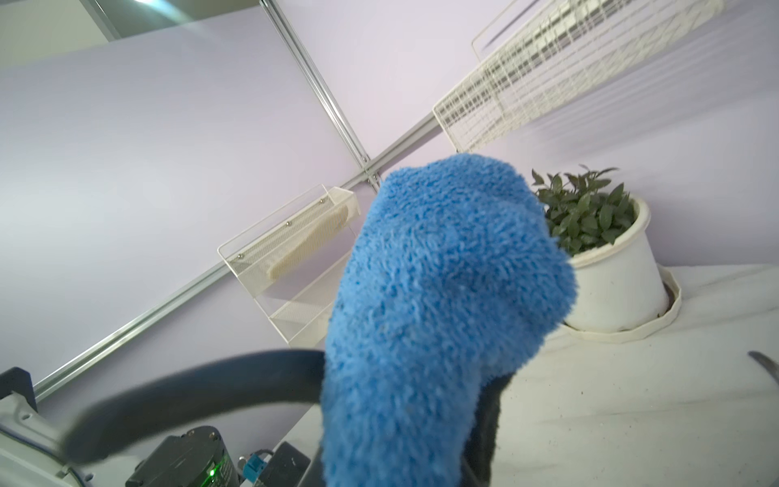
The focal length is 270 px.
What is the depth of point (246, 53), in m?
0.750
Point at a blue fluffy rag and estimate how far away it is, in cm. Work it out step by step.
Position in the image: (458, 289)
Endpoints: (338, 293), (520, 366)
Size in the image = sqrt((520 - 338)^2 + (366 - 293)^2) = 196 px
True size ≈ 4.6 cm
Distance = focal length * true size / size in the image = 270 * 4.6 / 196 = 6.3 cm
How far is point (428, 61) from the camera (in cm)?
54.7
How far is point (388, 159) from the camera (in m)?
0.779
